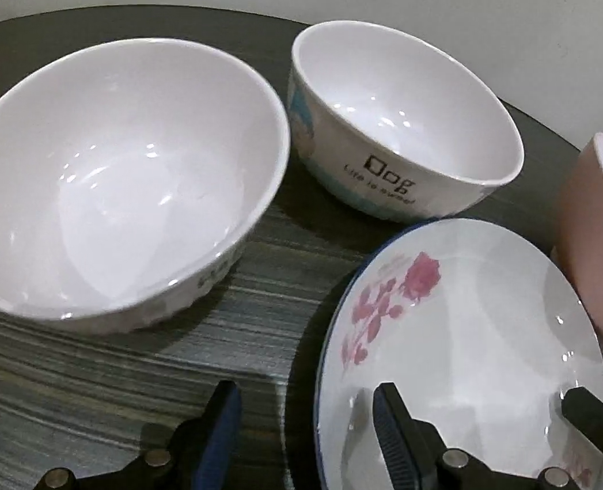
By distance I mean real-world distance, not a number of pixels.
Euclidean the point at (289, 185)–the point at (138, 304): 4.4 inches.
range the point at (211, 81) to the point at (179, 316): 3.5 inches.
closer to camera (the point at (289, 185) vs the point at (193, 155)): The point at (193, 155).
